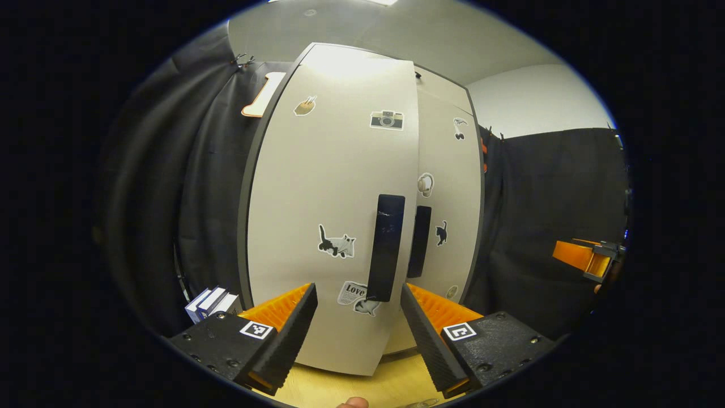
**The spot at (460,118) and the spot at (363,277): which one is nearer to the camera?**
The spot at (363,277).

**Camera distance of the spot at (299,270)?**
23.3 centimetres.

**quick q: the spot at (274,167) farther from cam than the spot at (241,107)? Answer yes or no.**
No.

